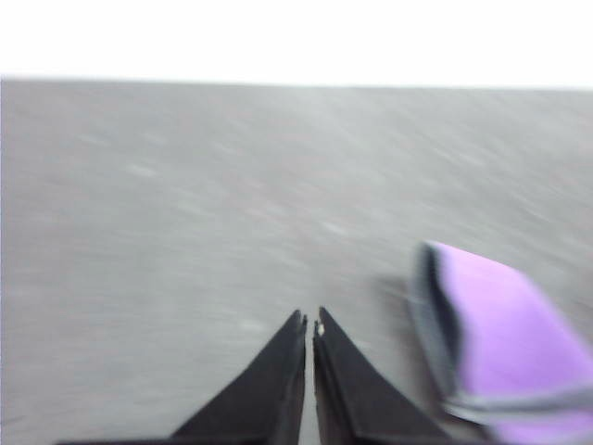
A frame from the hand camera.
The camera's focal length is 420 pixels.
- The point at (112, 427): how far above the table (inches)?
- 0.0 in
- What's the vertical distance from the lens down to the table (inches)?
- 9.9 in
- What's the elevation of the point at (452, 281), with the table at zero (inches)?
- 1.0 in
